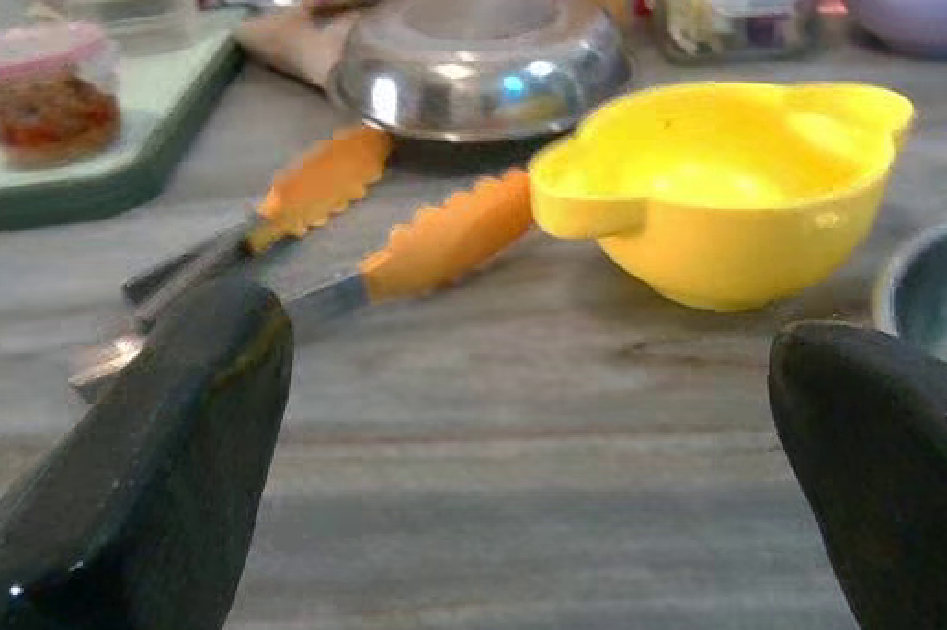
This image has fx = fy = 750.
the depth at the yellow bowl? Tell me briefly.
Somewhere near 21.9 cm.

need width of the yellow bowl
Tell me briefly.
Maybe 10.5 cm.

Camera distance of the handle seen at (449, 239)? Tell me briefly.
Estimated at 27.5 cm.

